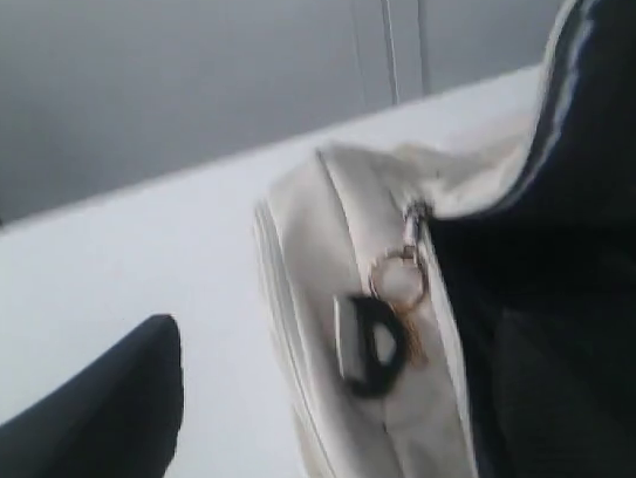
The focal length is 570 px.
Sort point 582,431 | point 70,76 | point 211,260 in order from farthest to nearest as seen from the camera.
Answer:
1. point 70,76
2. point 211,260
3. point 582,431

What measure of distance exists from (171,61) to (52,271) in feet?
1.740

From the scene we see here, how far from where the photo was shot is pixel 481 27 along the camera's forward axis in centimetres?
106.3

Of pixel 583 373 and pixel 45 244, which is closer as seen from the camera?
pixel 583 373

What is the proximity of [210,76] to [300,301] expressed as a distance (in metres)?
0.833

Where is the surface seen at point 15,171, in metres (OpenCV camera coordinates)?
(-0.557, -0.125, 1.079)

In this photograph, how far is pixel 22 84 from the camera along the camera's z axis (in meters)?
0.972

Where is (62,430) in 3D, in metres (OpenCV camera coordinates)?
(-0.033, 0.025, 0.078)

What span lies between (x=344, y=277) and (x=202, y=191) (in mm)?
364

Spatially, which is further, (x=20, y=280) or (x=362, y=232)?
(x=20, y=280)

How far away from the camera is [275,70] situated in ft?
3.400

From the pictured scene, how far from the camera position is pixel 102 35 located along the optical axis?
93.9 centimetres

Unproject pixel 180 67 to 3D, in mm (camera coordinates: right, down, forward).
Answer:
(-240, -300, 999)

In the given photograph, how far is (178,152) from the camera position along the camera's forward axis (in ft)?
3.662

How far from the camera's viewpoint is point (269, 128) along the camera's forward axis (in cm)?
111.7

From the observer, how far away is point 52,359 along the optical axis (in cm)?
50.9

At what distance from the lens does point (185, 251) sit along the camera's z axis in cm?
56.4

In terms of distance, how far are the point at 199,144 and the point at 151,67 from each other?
0.178m

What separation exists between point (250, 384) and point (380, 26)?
0.770 m

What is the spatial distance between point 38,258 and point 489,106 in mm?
497

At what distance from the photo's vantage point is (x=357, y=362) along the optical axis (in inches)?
10.52

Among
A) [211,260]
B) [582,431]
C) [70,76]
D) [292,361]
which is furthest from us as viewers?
[70,76]

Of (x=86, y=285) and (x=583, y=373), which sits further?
(x=86, y=285)
